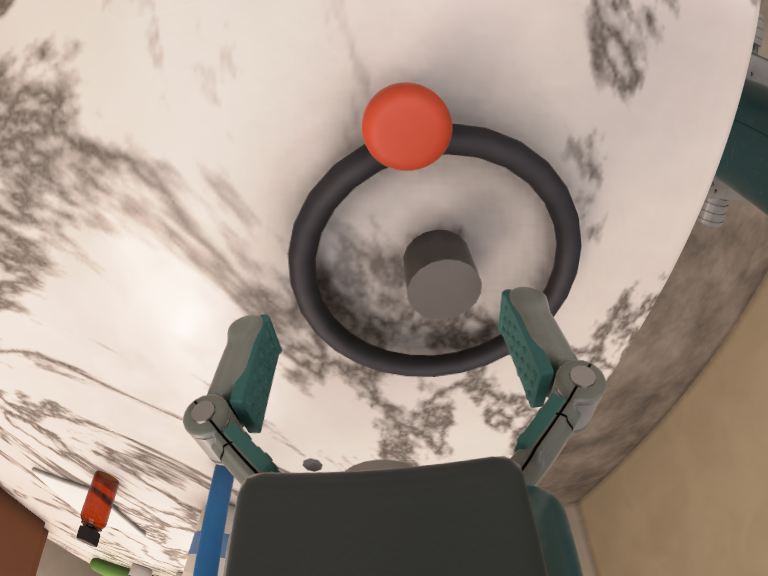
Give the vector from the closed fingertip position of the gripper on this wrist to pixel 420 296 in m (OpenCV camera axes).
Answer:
(0.012, -0.007, 0.014)

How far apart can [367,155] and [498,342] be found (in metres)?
0.10

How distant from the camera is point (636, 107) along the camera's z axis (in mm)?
111

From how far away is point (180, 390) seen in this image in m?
0.20

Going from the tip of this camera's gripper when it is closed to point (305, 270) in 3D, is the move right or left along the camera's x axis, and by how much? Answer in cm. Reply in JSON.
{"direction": "left", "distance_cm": 2.8}

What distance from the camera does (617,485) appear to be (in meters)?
2.04

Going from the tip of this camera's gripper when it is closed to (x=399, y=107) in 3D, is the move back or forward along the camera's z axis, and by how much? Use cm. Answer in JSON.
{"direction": "back", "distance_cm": 3.8}

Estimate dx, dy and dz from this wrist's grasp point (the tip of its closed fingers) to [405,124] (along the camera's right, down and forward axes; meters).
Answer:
(0.004, -0.047, -0.035)

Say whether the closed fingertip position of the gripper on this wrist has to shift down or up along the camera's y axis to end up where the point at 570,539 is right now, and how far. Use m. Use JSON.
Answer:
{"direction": "down", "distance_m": 0.029}

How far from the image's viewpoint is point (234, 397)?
0.296 feet

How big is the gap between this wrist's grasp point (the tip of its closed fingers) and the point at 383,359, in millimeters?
47

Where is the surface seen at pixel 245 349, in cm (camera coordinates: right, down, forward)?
(-3.8, 1.7, 10.3)

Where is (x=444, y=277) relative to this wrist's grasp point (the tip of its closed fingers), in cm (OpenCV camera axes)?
(1.9, -1.3, 0.9)

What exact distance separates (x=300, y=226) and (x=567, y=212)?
89mm

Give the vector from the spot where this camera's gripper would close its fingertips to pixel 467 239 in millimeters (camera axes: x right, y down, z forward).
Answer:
(31, -28, 25)

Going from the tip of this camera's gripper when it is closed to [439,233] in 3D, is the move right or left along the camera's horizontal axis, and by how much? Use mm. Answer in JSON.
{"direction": "right", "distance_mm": 19}

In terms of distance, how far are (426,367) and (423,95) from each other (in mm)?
115

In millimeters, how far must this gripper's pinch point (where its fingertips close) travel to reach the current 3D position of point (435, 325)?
56

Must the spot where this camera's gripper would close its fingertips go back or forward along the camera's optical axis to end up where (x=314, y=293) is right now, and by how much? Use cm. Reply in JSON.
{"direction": "forward", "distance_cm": 2.0}

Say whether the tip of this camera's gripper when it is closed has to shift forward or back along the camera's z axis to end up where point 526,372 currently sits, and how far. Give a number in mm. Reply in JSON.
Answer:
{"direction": "back", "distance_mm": 24}
